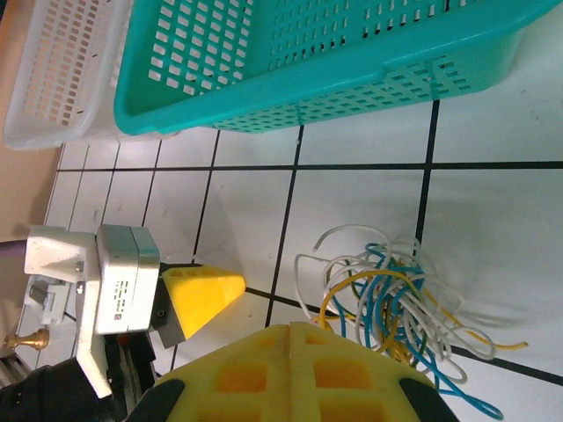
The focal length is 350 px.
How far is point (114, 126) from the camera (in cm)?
30.4
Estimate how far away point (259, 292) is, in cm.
26.8
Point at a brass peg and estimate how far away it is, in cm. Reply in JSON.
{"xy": [38, 340], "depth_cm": 47.5}
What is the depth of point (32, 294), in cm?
48.4
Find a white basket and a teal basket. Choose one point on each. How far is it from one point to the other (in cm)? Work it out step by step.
White basket: pixel (75, 35), depth ≈ 46.9 cm
Teal basket: pixel (233, 65), depth ≈ 29.7 cm
Difference in the image plane ≈ 26.7 cm
Depth difference = 46.9 - 29.7 = 17.2 cm
Distance = sqrt(difference in the image plane^2 + depth difference^2) = sqrt(26.7^2 + 17.2^2) = 31.8 cm
